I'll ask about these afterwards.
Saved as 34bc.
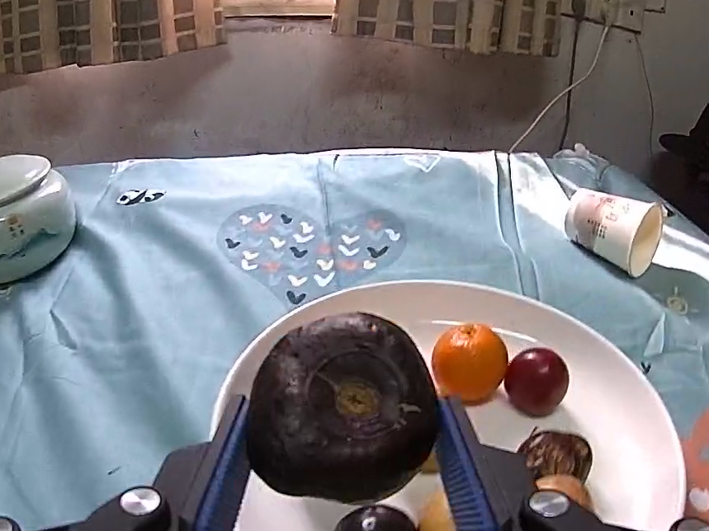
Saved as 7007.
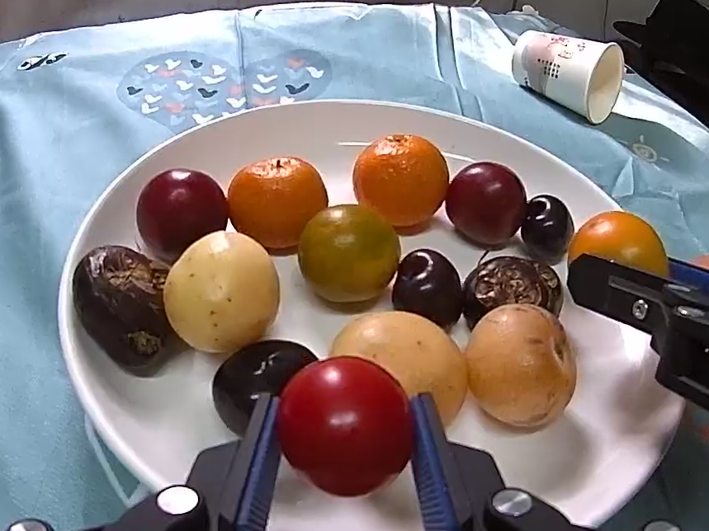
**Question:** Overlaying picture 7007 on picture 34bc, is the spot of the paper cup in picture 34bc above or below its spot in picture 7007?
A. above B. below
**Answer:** B.

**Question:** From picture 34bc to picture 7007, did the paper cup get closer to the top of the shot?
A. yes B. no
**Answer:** A.

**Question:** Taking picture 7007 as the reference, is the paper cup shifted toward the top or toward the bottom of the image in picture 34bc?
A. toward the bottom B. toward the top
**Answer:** A.

